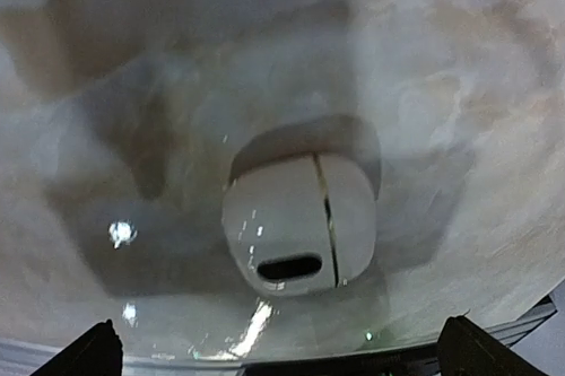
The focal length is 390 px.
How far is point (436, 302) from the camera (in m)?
0.206
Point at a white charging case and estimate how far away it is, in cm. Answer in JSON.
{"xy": [298, 216], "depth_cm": 10.1}
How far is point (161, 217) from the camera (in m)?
0.124
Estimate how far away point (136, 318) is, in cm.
16.7
